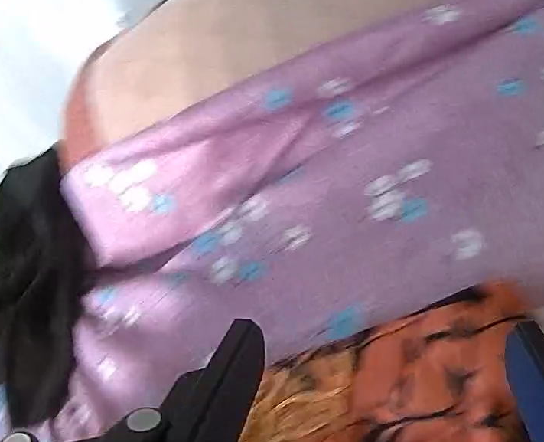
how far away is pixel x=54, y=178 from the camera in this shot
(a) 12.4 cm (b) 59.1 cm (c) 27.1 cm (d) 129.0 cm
b
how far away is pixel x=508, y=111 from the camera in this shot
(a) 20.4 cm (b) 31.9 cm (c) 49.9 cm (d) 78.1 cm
b
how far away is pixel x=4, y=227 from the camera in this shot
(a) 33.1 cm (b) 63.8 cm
b
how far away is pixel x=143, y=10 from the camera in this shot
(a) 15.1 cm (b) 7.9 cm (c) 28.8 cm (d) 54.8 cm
d
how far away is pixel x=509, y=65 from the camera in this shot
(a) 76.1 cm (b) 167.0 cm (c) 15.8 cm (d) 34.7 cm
d
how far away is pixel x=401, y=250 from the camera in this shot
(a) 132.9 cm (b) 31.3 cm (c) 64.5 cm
b
